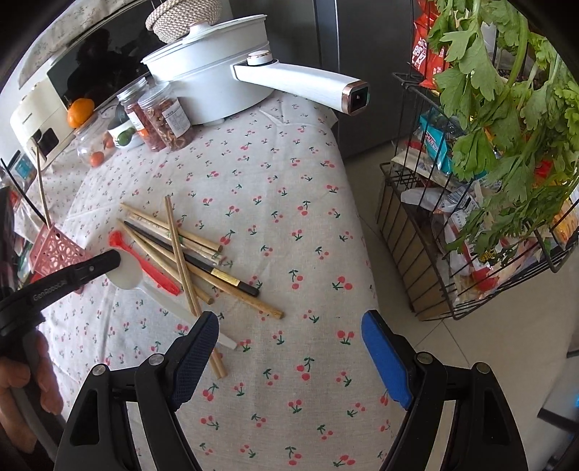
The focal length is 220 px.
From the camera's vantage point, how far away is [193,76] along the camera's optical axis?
0.23 m

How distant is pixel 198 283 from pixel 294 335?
0.11 meters

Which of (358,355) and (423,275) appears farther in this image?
(423,275)

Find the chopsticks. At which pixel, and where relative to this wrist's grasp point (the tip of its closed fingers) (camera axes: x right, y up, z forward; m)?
(181,250), offset (-0.119, 0.042, 0.090)

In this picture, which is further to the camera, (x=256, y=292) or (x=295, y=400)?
(x=256, y=292)

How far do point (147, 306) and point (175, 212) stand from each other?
0.408ft

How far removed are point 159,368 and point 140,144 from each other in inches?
19.13

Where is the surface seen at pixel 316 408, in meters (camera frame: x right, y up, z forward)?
(0.019, -0.118, 0.142)

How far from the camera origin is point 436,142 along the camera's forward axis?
201mm

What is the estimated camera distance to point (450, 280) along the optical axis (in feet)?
0.87

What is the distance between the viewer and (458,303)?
24.8cm

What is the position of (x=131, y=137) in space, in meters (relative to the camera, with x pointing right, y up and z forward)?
(-0.300, 0.222, 0.296)

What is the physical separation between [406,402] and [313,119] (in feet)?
1.18

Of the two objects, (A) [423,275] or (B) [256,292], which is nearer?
(B) [256,292]

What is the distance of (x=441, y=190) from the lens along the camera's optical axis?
26.3cm

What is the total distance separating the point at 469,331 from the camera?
1.351 ft

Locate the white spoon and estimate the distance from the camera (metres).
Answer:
(125, 277), 0.174 metres

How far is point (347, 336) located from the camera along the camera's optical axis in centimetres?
16.8

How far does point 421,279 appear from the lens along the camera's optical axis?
0.34 metres

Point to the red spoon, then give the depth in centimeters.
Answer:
(158, 277), 21.8 centimeters
